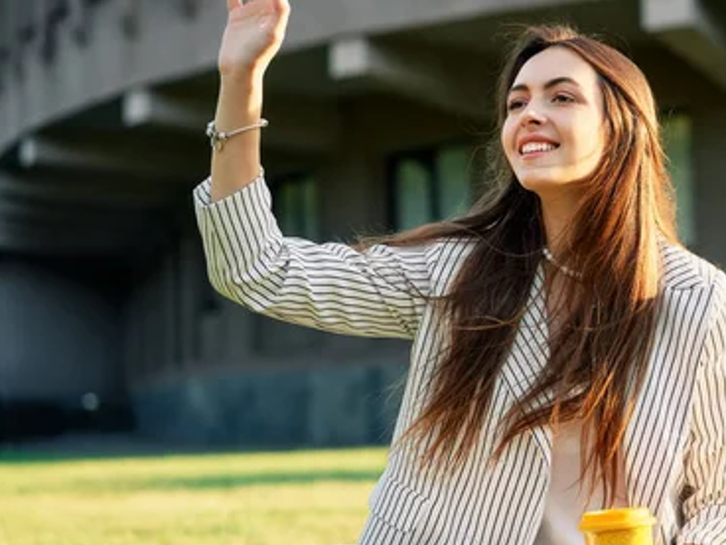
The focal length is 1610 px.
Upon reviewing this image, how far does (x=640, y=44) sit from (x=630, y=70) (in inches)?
603

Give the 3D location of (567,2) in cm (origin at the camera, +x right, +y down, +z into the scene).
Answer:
(214, -281, 1690)

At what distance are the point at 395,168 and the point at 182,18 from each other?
389 centimetres

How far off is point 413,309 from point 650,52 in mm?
15889

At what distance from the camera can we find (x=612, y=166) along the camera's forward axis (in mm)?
3731

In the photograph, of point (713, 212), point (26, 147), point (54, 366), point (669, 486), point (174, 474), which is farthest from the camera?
point (54, 366)

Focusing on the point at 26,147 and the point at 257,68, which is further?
the point at 26,147

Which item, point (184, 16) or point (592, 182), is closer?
point (592, 182)

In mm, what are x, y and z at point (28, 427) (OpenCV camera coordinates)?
(-7038, 3261, 33929)

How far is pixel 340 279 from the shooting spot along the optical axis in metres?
3.76

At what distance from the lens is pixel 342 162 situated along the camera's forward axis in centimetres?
2346

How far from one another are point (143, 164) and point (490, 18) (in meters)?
9.57

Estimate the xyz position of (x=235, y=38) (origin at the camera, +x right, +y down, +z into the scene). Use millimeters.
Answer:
(-284, -522, 3621)

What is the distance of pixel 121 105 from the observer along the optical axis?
73.8ft

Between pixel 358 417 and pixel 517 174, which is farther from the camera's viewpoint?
pixel 358 417

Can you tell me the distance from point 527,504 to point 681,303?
583mm

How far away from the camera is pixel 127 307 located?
36474mm

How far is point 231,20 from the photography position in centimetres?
366

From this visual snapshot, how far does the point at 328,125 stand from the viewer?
23.0 meters

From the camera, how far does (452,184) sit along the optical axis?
21.8m

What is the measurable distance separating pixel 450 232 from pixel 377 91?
1846cm

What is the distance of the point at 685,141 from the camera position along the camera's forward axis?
19.5 meters

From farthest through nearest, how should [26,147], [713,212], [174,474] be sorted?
[26,147] → [713,212] → [174,474]
